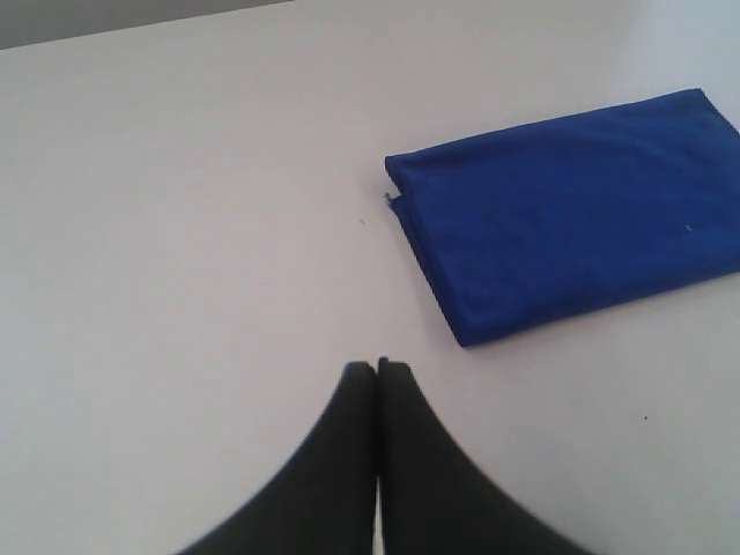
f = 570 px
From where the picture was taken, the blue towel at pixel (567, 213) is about 424 mm away.
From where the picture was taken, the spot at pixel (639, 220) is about 418 mm away.
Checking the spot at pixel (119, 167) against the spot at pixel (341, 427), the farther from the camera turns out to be the spot at pixel (119, 167).
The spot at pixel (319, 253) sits 425 mm from the camera.
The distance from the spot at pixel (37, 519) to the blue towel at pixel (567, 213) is 386 mm.
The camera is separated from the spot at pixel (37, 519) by 310 mm.
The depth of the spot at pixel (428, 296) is 399 mm.
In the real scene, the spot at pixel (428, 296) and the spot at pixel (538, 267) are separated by 78 mm, point to point.
